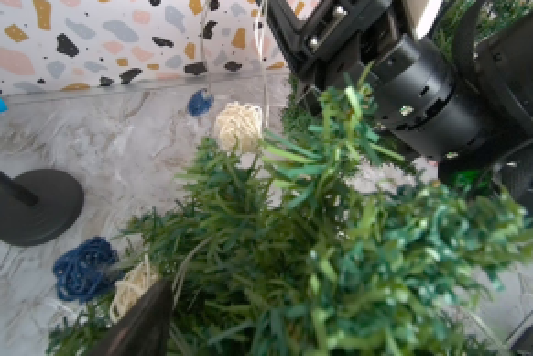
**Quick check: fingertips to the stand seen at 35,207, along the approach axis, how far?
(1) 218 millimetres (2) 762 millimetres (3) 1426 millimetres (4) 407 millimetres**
(1)

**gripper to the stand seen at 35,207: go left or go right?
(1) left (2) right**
(1)

